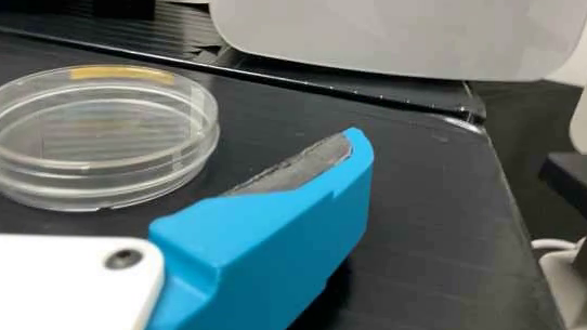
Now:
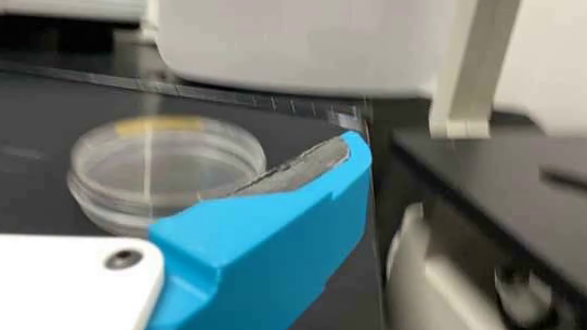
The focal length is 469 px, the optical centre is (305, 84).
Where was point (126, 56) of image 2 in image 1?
[169, 21]
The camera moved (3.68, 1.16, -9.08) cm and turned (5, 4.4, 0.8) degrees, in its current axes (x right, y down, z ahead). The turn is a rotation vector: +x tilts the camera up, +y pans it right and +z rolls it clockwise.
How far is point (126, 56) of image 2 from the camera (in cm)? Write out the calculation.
Same point in image 1: (169, 21)
Lens distortion: small
Without the rotation = (169, 21) rotated by (-5, -4.4, -0.8) degrees = (130, 63)
Parallax in y = 63 - 56 = 7 px, too small to triangulate
Depth by eye ≈ 48.3 cm
